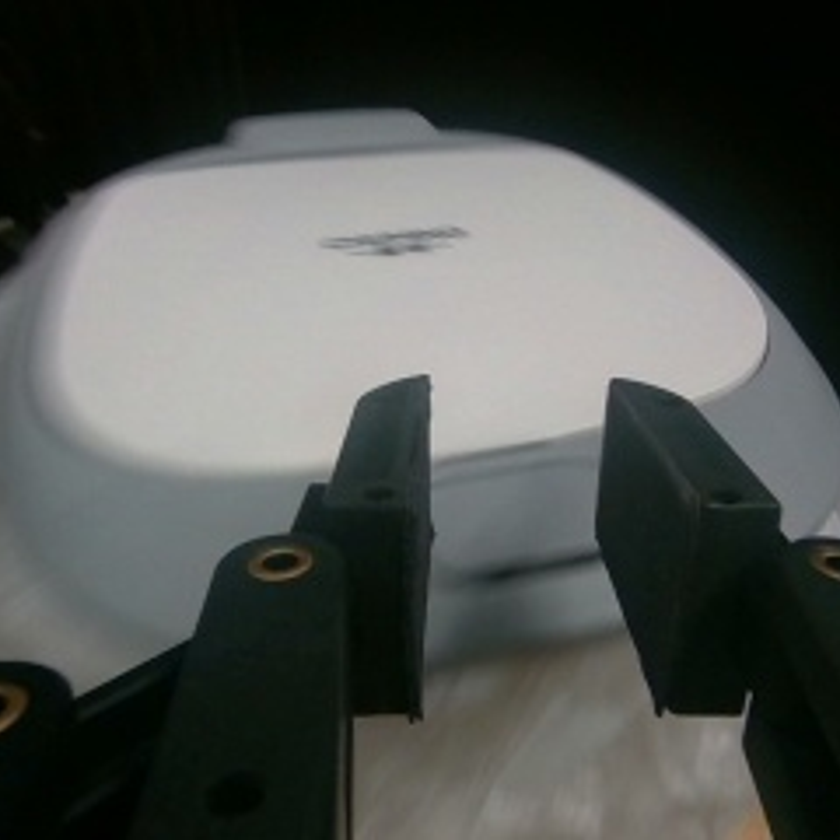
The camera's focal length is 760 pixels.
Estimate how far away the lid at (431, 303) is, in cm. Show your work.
Actual size: about 16.6 cm
Opposite edges: (38, 334), (743, 280)
Size in pixels = sqrt((743 - 38)^2 + (334 - 280)^2) = 707 px
Depth = focal length * actual size / size in pixels = 760 * 16.6 / 707 = 17.8 cm
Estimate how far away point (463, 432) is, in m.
0.144
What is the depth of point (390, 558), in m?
0.076
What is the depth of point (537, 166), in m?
0.234
